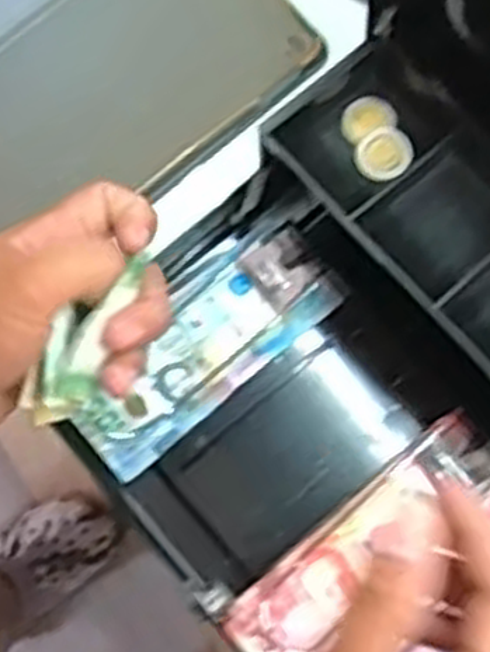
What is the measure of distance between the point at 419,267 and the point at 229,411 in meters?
0.139

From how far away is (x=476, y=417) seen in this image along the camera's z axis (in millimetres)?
554

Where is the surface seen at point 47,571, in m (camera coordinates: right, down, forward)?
(-0.237, 0.294, 1.249)

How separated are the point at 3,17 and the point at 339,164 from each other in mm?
247

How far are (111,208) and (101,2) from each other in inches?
9.45

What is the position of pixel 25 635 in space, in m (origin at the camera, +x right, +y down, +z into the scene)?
(-0.268, 0.380, 1.283)

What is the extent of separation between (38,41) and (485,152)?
0.931 ft

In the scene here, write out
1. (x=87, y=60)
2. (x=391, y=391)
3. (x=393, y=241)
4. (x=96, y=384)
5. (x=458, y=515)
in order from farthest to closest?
(x=87, y=60), (x=391, y=391), (x=393, y=241), (x=96, y=384), (x=458, y=515)

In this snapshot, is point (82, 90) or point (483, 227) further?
point (82, 90)

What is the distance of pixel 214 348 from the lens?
22.83 inches

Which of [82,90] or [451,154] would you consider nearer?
[451,154]

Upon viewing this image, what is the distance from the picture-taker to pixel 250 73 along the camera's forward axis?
2.082 ft

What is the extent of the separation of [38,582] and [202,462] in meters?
0.753

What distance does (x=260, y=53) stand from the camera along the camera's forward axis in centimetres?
63.5

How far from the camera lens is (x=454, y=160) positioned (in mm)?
512

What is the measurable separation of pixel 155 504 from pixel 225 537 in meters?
0.043

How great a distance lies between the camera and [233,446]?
0.570 m

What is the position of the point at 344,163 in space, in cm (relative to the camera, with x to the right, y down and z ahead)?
(5.0, -8.1, 51.3)

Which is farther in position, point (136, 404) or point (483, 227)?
point (136, 404)

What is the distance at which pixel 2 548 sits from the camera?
126.9 centimetres

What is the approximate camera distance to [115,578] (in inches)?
51.23

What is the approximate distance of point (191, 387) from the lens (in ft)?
1.880

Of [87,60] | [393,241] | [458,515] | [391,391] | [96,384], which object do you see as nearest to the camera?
[458,515]
